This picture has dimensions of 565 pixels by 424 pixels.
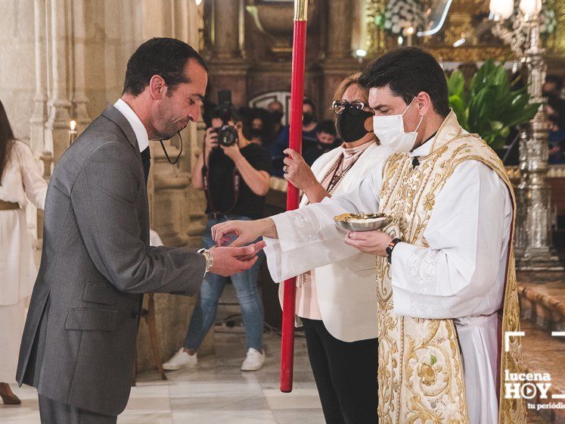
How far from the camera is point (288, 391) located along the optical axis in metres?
2.79

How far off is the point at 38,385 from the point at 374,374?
4.20 ft

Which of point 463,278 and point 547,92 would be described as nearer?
point 463,278

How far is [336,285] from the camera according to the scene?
3.06 meters

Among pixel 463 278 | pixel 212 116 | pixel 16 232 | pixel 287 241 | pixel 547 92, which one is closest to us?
pixel 463 278

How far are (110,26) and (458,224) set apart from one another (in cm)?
406

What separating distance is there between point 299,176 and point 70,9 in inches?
132

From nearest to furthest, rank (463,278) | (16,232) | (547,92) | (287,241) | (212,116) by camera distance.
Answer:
1. (463,278)
2. (287,241)
3. (16,232)
4. (212,116)
5. (547,92)

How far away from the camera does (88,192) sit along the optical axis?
216 cm

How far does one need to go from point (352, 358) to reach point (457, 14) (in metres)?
10.6

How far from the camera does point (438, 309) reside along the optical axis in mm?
2312

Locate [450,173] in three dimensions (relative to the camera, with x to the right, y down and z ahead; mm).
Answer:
(476, -108, 2338)

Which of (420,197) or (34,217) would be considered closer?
(420,197)

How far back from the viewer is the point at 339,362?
304cm

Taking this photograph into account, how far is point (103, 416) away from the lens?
2.30 m

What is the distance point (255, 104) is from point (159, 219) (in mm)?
6855

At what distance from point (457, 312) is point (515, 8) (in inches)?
414

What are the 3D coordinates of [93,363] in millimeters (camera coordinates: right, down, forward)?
(-513, 411, 2223)

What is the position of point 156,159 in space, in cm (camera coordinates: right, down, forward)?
(-91, -38, 593)

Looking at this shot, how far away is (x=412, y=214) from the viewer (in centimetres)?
245

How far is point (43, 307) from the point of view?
89.0 inches

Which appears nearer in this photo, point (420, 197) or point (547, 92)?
point (420, 197)

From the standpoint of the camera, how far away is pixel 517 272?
6.14 metres
